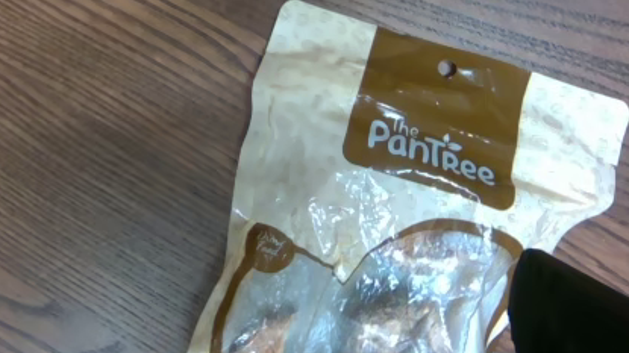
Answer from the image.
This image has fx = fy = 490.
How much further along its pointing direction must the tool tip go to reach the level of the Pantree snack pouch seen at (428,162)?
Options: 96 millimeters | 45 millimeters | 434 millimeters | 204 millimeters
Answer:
96 millimeters
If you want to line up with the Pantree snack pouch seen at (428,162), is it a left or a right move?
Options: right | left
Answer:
right
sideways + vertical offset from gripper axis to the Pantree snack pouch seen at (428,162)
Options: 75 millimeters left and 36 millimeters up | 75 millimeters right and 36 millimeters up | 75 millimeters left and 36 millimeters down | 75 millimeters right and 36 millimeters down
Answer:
75 millimeters right and 36 millimeters down
